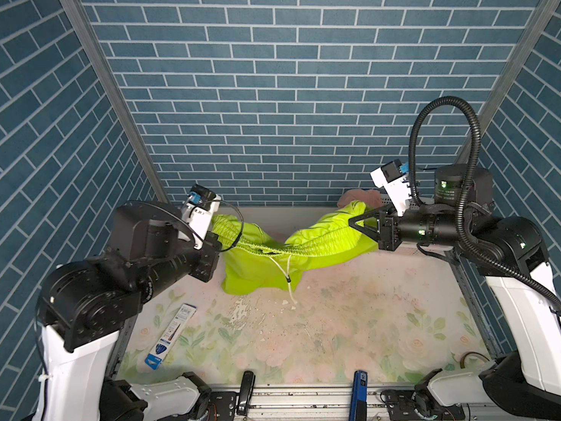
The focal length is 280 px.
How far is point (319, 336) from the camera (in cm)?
88.2
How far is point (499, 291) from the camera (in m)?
0.390
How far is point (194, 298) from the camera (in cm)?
97.2
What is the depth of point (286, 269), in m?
0.627
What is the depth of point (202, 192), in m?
0.418
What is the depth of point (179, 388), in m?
0.598
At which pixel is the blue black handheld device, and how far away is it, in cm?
(358, 403), 74.1 cm
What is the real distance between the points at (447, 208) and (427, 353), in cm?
62.0
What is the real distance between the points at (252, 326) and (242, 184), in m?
0.591
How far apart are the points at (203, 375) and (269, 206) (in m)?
0.742
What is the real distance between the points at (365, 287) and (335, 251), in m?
0.500
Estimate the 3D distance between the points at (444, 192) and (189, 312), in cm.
82.2
